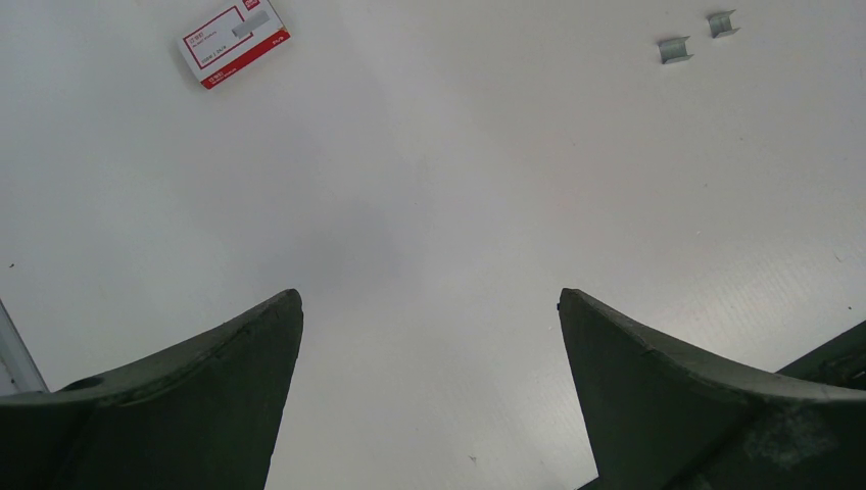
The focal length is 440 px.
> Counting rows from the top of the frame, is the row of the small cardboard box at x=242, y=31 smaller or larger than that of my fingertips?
Smaller
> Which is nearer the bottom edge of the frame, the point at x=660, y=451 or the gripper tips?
The point at x=660, y=451
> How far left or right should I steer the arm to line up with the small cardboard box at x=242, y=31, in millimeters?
Left 127 millimeters
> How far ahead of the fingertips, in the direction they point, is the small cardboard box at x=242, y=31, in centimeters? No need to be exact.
22 centimeters
